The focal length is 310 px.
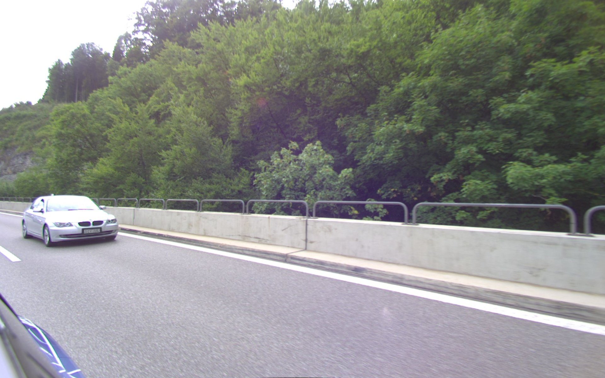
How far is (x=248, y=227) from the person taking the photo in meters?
8.47

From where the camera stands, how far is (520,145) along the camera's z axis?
7062 millimetres

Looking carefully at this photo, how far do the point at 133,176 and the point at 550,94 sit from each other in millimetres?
23172

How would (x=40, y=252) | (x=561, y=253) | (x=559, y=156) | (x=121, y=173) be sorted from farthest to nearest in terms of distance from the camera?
1. (x=121, y=173)
2. (x=40, y=252)
3. (x=559, y=156)
4. (x=561, y=253)

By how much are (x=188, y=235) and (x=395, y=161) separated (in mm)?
6642

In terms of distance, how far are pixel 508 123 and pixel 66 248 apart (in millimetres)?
12711

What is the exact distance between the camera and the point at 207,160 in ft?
47.6

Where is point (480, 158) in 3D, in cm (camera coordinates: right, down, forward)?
(450, -69, 776)

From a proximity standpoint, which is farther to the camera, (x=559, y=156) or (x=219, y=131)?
(x=219, y=131)

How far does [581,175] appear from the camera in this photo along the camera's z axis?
6.17 m

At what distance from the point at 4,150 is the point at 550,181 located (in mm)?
104897

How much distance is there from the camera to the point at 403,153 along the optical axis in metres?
8.21

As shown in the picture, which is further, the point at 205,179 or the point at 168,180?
the point at 168,180

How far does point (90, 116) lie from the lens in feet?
118

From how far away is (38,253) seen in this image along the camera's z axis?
819 centimetres

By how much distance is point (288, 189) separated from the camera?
39.9 feet

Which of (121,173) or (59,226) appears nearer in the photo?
(59,226)

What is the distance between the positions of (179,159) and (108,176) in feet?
31.0

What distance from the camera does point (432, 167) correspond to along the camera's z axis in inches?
387

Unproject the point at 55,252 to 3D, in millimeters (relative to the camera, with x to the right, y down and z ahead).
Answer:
(-6363, 1642, 8243)

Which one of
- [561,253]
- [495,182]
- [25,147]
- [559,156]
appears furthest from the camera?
[25,147]

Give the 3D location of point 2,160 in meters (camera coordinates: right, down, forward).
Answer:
(-71.13, -6.44, 75.60)

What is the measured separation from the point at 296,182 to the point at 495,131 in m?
5.70
